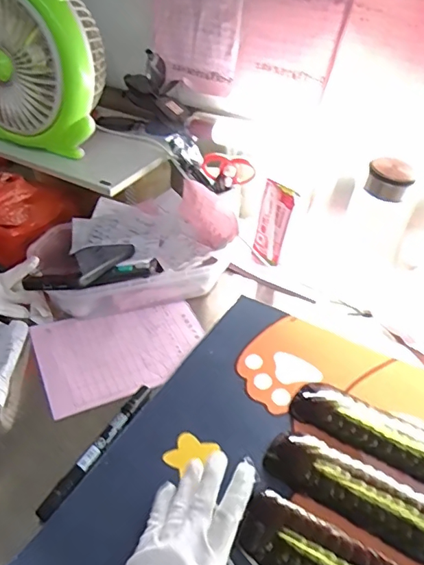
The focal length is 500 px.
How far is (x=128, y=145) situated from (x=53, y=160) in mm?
117

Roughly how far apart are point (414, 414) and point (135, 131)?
0.548m

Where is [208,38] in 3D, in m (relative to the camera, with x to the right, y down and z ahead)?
(-0.006, -0.342, 0.693)

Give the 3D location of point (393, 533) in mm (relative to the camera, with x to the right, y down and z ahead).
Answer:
(156, 217, 442)

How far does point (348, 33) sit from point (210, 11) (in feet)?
0.631

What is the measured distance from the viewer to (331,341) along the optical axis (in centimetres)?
62.9

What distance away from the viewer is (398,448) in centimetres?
50.3

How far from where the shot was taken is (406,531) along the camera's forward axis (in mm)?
440

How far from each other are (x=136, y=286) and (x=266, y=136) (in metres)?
0.281

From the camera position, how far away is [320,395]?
0.592m

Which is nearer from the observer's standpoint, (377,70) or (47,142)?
(377,70)

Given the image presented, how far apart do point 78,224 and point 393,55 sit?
44.8cm

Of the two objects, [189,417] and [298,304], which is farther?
[298,304]

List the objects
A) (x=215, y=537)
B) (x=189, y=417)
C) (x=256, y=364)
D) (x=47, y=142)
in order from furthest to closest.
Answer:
(x=47, y=142) > (x=256, y=364) > (x=189, y=417) > (x=215, y=537)

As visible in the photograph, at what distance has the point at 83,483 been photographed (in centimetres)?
47.1

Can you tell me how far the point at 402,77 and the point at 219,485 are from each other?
48.0 centimetres

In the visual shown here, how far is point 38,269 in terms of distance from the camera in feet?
2.021

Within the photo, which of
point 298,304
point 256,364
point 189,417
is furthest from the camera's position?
point 298,304

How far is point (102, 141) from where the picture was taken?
0.728 meters

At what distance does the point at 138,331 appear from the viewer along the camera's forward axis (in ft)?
2.087

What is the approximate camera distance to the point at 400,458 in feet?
1.632

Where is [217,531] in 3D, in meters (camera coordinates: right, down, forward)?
(0.004, 0.199, 0.399)

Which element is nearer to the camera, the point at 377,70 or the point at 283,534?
the point at 283,534
